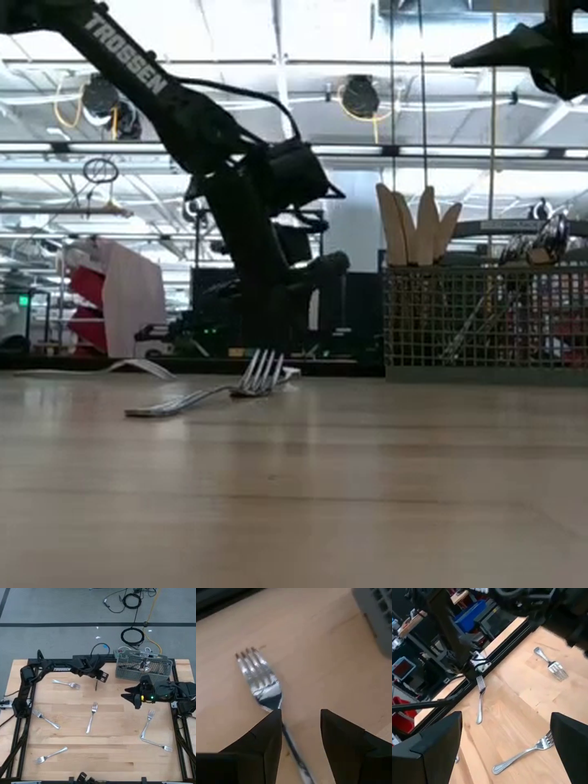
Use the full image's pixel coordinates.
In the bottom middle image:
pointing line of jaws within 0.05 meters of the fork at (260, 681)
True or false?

True.

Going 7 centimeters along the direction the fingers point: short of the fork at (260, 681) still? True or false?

False.

